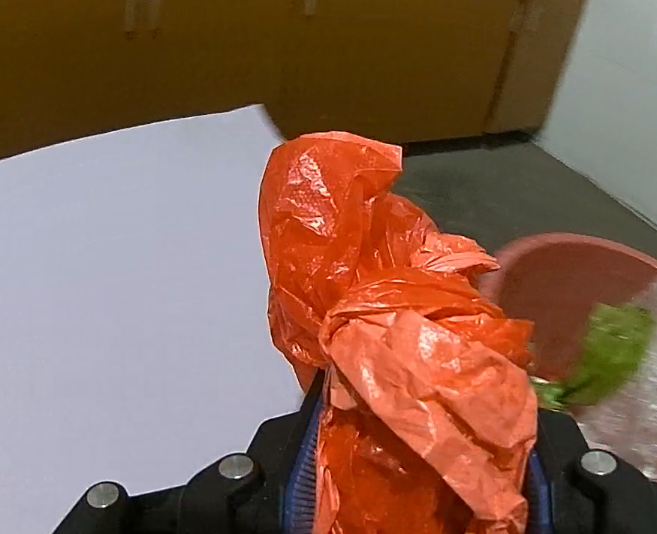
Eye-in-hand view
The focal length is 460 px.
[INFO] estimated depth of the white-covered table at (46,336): 10 inches.
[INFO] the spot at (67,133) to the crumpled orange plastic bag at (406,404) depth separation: 33 inches.
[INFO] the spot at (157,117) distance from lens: 40 inches.
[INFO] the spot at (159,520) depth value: 3 inches.
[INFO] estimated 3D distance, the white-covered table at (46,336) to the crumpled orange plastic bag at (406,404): 10 inches.
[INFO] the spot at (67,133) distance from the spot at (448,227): 41 inches.
